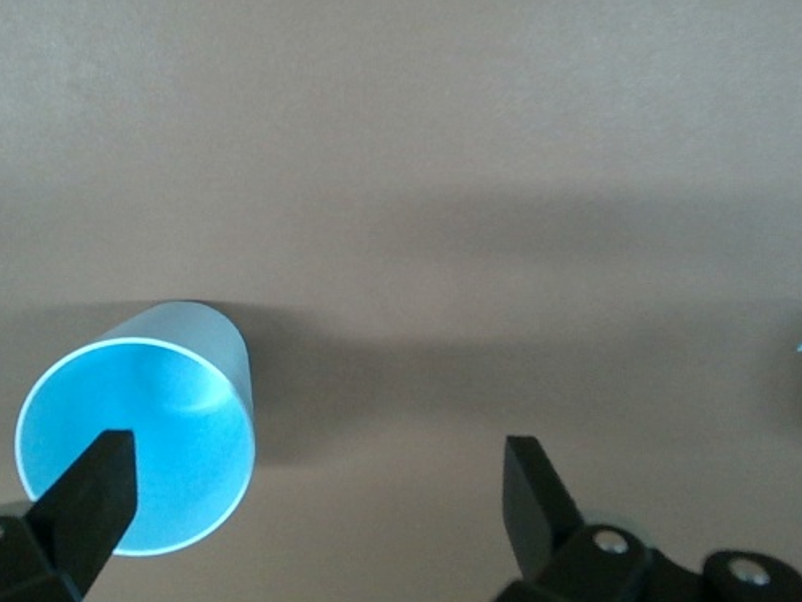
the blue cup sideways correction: 3.0 inches left
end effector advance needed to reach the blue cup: 4.4 inches
